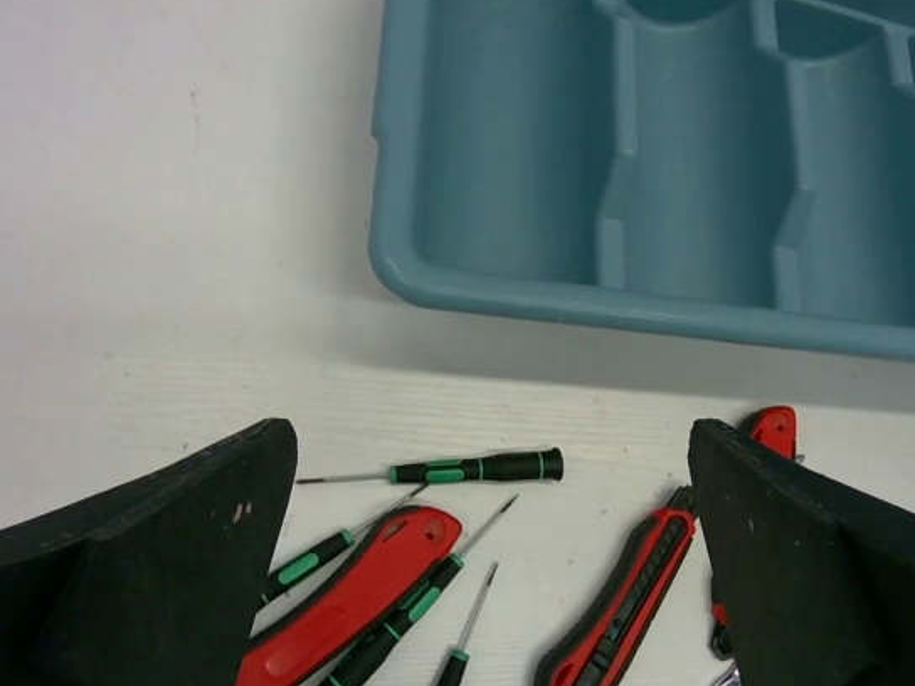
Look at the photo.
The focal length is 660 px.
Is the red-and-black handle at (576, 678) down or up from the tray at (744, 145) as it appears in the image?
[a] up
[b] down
b
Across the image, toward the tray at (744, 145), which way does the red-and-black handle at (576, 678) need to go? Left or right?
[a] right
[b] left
a
